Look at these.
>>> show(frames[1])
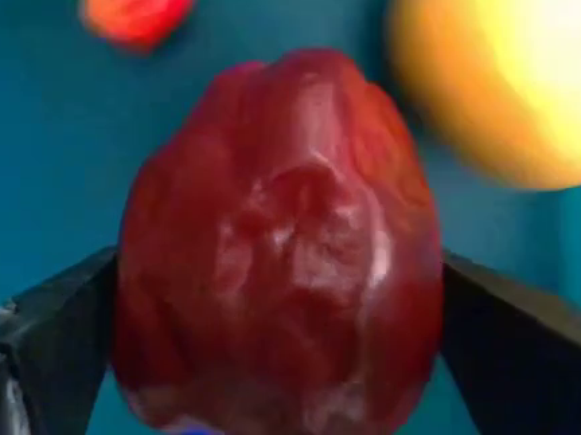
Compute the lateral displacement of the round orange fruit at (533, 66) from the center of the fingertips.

To be in line with the round orange fruit at (533, 66), the fingertips should slide 5.7 cm to the right.

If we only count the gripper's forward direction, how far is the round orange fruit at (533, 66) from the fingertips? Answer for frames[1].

Along the tool axis, the round orange fruit at (533, 66) sits beyond the tool tip by 0.7 cm.

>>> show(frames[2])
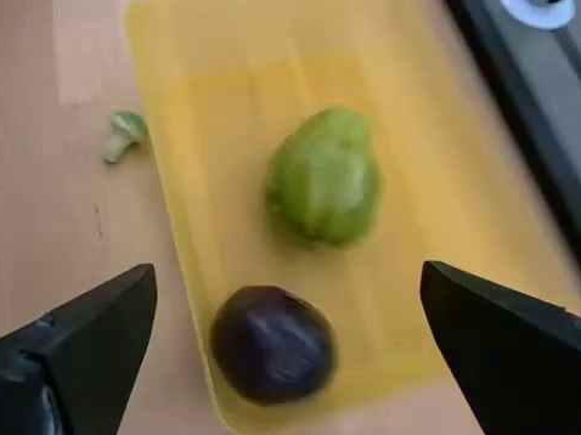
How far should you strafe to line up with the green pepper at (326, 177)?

The lateral shift required before the jaws line up with the green pepper at (326, 177) is 3.6 cm to the right.

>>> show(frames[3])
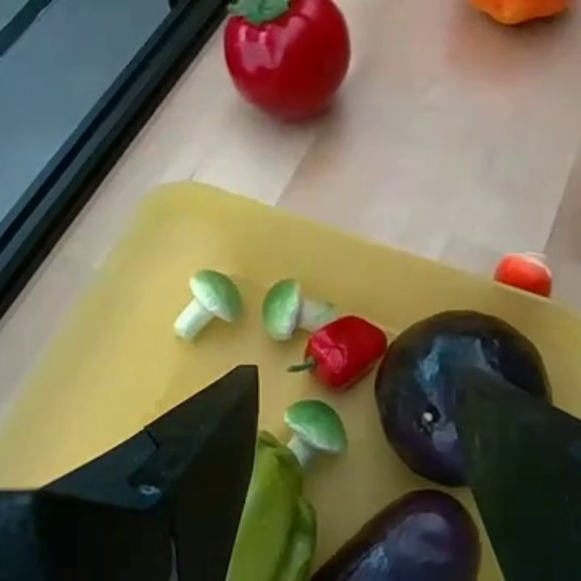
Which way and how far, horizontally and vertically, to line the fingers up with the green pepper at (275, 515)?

Pointing the fingers straight at the green pepper at (275, 515) calls for a shift of 2.4 cm to the left and 7.5 cm down.

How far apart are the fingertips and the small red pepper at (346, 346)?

Right now, the small red pepper at (346, 346) is 12.0 cm from the gripper tips.

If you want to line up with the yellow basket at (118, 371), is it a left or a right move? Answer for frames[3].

The lateral correction needed for the yellow basket at (118, 371) is to the left.

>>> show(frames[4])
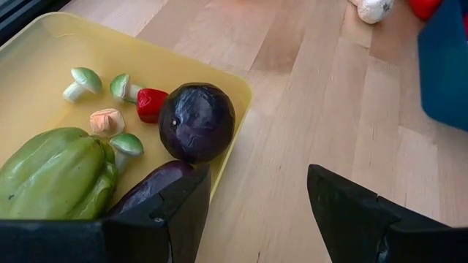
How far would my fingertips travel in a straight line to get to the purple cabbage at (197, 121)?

Right now, the purple cabbage at (197, 121) is 8.3 cm from the gripper tips.

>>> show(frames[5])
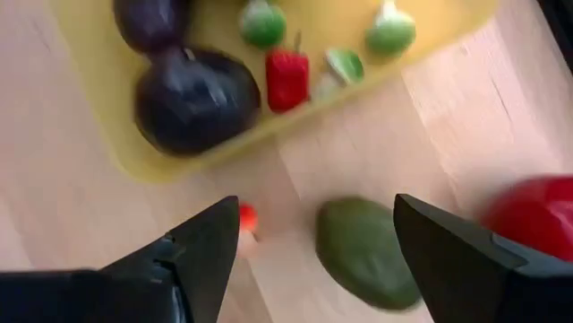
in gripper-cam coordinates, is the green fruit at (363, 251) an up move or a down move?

In my own camera frame, to point at the green fruit at (363, 251) I have to go down.

